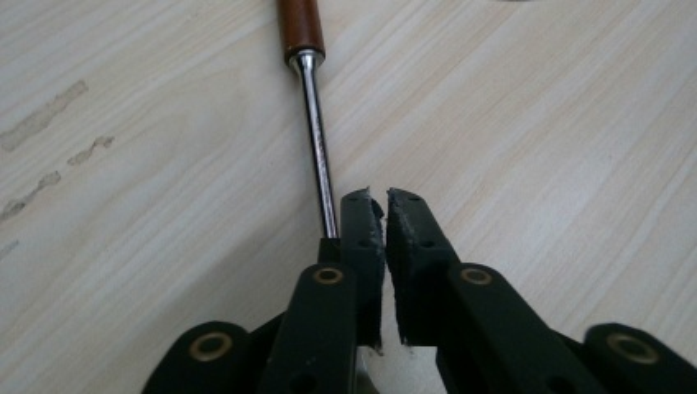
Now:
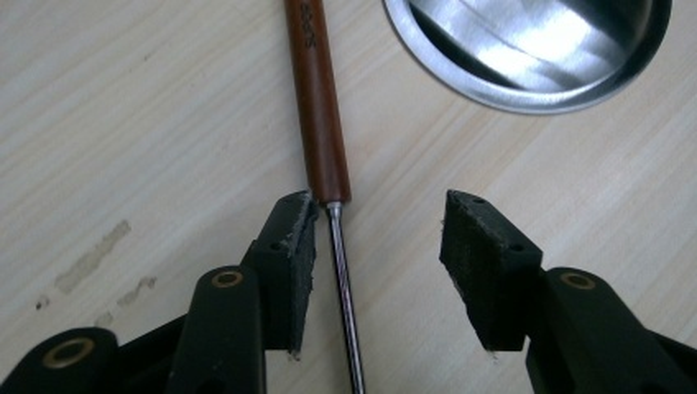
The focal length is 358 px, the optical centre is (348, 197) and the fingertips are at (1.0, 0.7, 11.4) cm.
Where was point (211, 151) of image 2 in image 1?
[180, 19]
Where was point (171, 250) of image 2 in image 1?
[132, 110]
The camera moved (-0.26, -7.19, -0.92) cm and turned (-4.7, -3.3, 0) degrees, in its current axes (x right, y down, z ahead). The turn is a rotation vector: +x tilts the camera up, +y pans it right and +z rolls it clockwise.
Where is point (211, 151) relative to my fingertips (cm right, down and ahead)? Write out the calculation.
Match in image 1: (180, 19)
Lens distortion: small
Without the rotation = (180, 19) rotated by (4.7, 3.3, 0) degrees = (198, -14)
Parallax in y = -14 - 151 = -165 px
Pixels from centre = -14 - 197 = -211 px
Depth = (focal length * move down - pixels from centre * move ahead) / parallax = (358 * (-7.19) - (-211) * (-0.92)) / (-165) = (-2574.02 - 194.12) / (-165) = -2768.14 / (-165) = 16.8 cm
Right of the camera = (x - centre x) * depth / focal length = (211 - 348) * 16.8 / 358 = -6.4 cm
Down from the camera = (y - centre y) * depth / focal length = (151 - 197) * 16.8 / 358 = -2.2 cm
Offset = (right, down, depth) - fingertips = (-6.4, -2.2, 16.8) - (1.0, 0.7, 11.4) = (-7.4, -2.9, 5.4) cm
Between the fingers? no
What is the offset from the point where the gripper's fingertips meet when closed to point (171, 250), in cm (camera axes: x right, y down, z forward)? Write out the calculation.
Match in image 1: (132, 110)
Lens distortion: small
Without the rotation = (132, 110) rotated by (4.7, 3.3, 0) degrees = (155, 82)
Parallax in y = 82 - 250 = -168 px
Pixels from centre = 82 - 197 = -115 px
Depth = (focal length * move down - pixels from centre * move ahead) / parallax = (358 * (-7.19) - (-115) * (-0.92)) / (-168) = (-2574.02 - 105.8) / (-168) = -2679.82 / (-168) = 16.0 cm
Right of the camera = (x - centre x) * depth / focal length = (171 - 348) * 16.0 / 358 = -7.9 cm
Down from the camera = (y - centre y) * depth / focal length = (250 - 197) * 16.0 / 358 = 2.4 cm
Offset = (right, down, depth) - fingertips = (-7.9, 2.4, 16.0) - (1.0, 0.7, 11.4) = (-8.9, 1.7, 4.6) cm
Between the fingers? no
